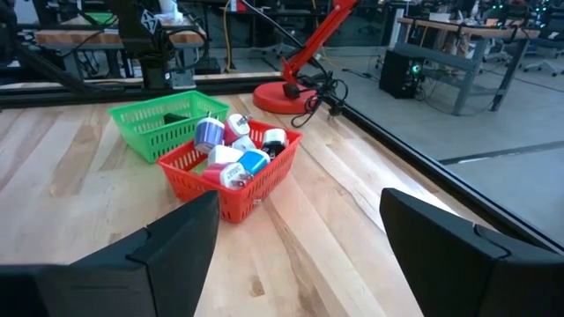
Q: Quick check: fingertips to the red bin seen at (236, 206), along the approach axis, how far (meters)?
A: Roughly 0.156 meters
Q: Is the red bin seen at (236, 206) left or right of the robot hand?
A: Left
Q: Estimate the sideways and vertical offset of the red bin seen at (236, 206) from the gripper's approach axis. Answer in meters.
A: 0.056 meters left / 0.090 meters down
